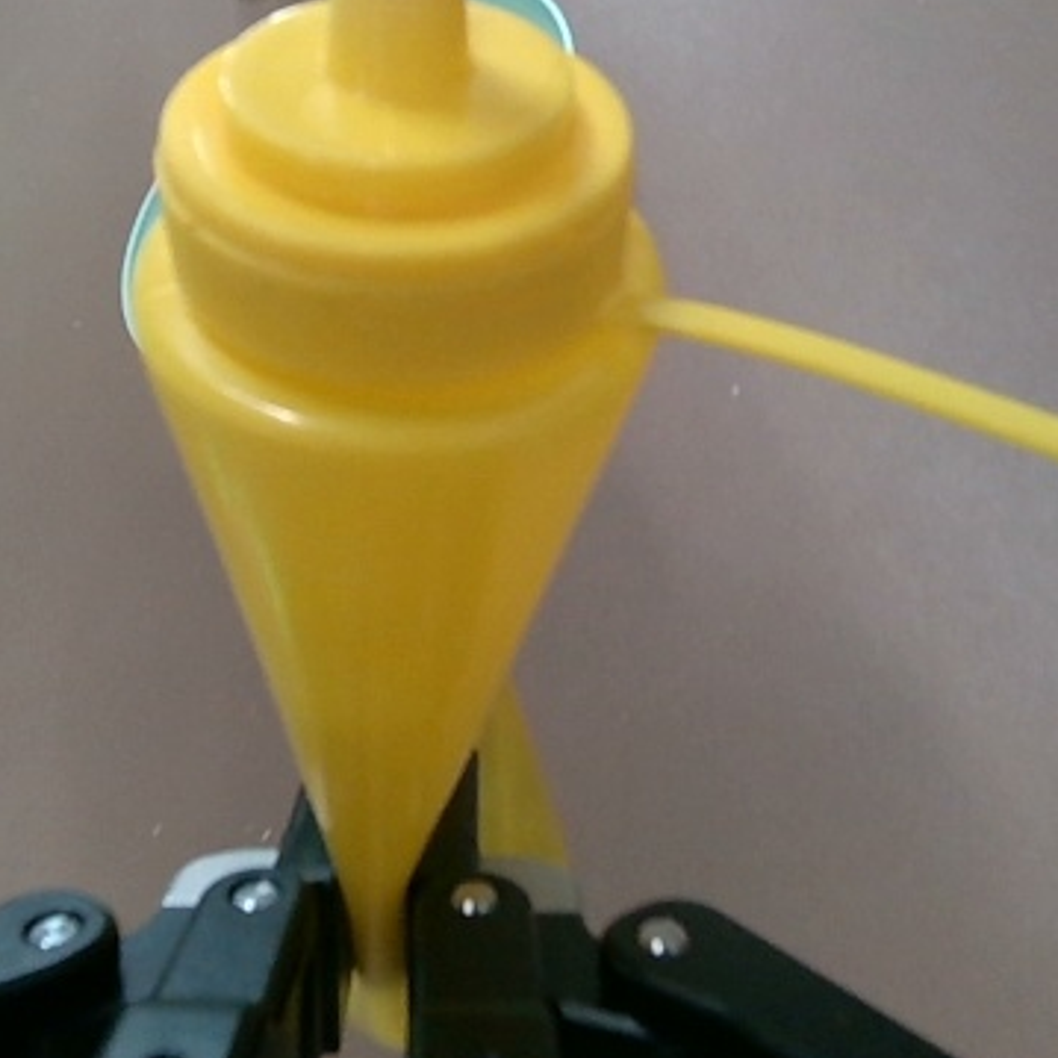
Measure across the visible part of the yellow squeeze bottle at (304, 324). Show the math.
Physical size ≈ 4.7 cm
Edges: (137, 262), (612, 438)
Size in the image = √((612 − 137)² + (438 − 262)²) = 507 px
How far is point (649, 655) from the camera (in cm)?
28.3
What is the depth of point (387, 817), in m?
0.12
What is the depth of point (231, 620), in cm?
36.0
